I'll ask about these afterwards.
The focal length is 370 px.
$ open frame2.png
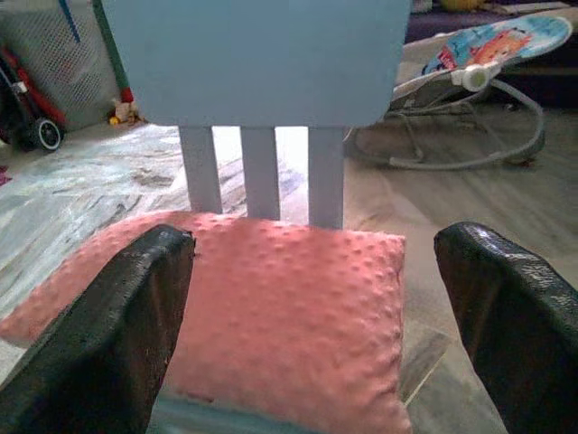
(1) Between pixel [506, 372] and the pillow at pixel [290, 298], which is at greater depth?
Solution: The pillow at pixel [290, 298]
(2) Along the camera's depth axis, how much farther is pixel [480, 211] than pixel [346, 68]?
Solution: 0.571 m
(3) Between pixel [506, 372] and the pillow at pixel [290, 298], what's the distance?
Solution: 0.292 m
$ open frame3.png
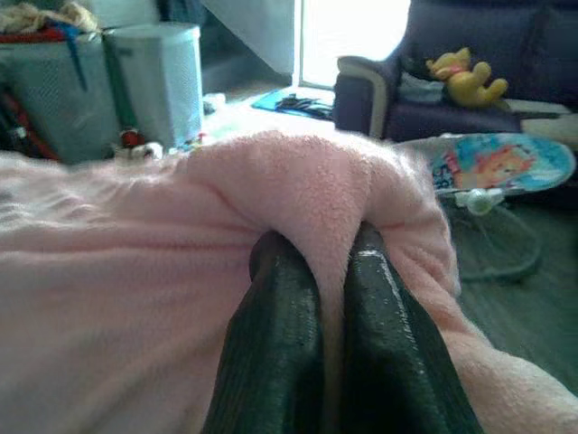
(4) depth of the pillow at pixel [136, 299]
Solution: 0.102 m
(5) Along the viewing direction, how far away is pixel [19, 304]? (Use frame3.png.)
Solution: 0.106 m
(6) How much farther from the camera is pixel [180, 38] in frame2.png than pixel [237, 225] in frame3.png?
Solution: 0.345 m
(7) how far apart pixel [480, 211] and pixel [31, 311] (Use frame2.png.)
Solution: 0.993 m
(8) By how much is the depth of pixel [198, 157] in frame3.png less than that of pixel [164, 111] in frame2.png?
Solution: 0.385 m
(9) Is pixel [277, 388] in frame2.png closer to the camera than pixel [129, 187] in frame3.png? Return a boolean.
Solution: False
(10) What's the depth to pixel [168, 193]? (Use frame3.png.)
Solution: 0.116 m
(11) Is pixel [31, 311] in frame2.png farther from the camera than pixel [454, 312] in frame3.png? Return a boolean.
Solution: True
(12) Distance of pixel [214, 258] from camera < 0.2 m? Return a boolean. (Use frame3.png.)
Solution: True
